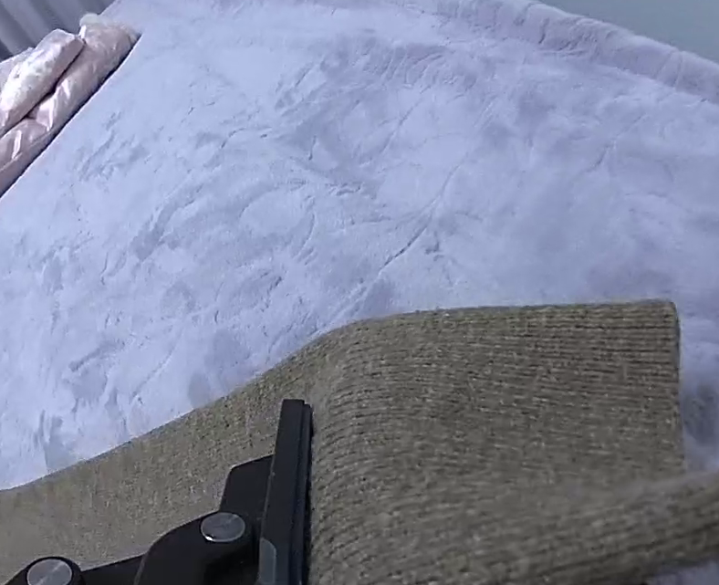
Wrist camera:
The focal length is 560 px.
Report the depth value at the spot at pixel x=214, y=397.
0.188 meters.
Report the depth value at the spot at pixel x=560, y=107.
0.219 meters.
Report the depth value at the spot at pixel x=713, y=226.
0.151 meters.
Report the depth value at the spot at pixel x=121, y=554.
0.158 meters.
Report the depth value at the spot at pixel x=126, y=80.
0.552 meters.
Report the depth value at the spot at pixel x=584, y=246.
0.170 meters.
